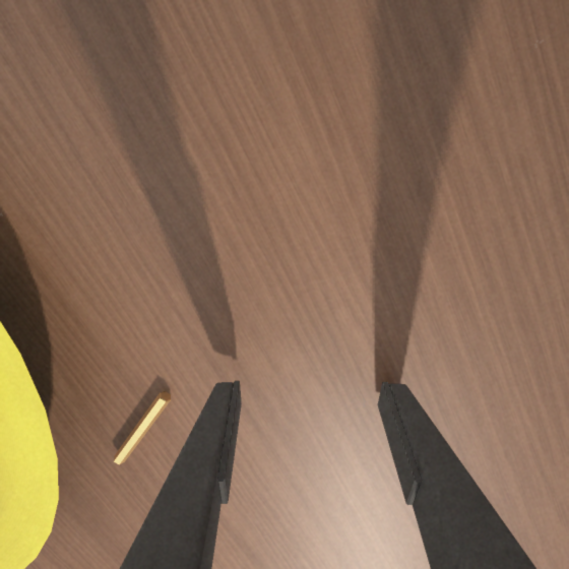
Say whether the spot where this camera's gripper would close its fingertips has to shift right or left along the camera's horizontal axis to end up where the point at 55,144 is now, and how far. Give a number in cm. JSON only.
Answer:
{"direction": "left", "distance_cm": 8.1}

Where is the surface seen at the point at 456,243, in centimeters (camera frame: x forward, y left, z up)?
(10.3, -5.2, 1.3)

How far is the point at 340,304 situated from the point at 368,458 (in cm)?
6.8

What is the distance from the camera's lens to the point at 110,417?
144 millimetres

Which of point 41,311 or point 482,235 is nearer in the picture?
point 482,235

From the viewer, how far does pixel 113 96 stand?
0.327 ft

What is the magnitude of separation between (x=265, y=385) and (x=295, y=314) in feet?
0.106

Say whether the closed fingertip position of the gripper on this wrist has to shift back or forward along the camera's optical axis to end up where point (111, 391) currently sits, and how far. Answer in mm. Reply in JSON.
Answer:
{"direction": "forward", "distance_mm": 18}

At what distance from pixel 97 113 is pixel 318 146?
6.7 cm

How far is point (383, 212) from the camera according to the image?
102 millimetres

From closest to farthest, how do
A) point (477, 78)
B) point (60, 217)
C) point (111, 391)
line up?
1. point (477, 78)
2. point (60, 217)
3. point (111, 391)

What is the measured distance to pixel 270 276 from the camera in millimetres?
114

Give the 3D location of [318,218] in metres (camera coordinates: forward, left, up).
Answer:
(0.105, -0.011, 0.020)

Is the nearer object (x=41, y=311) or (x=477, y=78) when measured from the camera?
(x=477, y=78)

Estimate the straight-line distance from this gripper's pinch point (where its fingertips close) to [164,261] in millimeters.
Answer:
69

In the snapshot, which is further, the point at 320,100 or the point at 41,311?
the point at 41,311

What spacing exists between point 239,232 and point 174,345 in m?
0.052

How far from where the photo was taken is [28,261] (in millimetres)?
122

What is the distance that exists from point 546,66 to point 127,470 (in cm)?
20.8

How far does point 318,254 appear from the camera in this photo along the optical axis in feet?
0.358

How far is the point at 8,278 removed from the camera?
126mm

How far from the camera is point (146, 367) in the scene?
0.132 metres

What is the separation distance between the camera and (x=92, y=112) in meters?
0.102

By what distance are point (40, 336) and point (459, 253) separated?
6.14 inches

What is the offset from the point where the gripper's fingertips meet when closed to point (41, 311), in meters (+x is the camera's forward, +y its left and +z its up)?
(0.008, 0.102, 0.028)

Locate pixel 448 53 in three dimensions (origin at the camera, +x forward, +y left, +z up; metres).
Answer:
(0.087, -0.042, 0.059)

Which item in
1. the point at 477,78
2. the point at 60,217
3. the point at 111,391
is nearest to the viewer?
the point at 477,78
